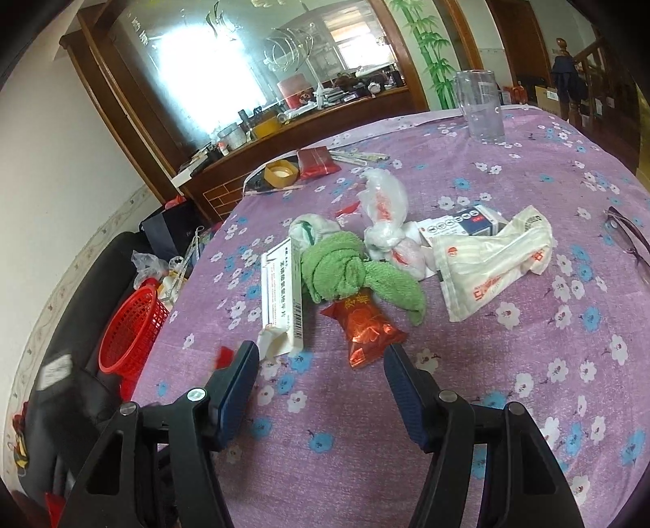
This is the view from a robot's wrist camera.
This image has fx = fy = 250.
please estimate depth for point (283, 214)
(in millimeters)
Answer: about 439 mm
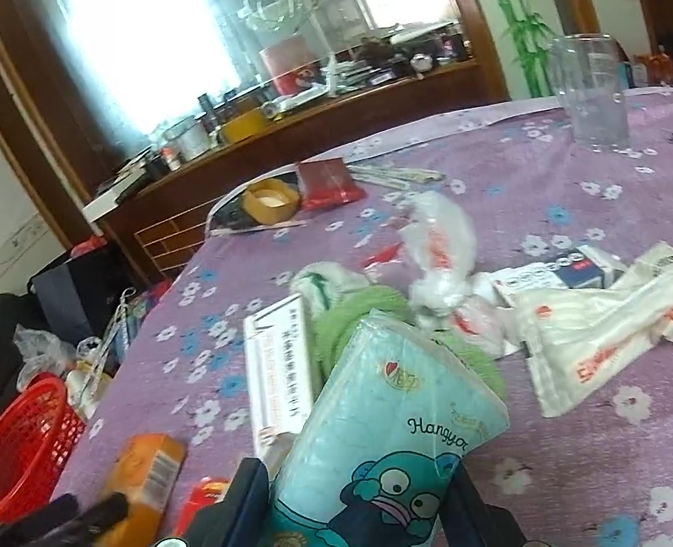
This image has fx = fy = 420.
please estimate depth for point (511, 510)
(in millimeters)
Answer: about 162 mm
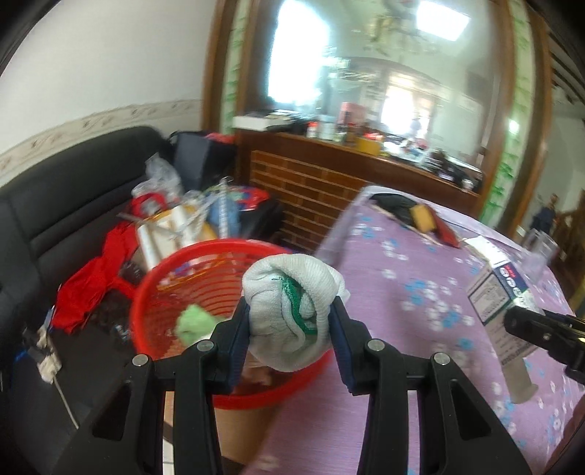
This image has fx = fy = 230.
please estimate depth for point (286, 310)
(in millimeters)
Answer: about 102 mm
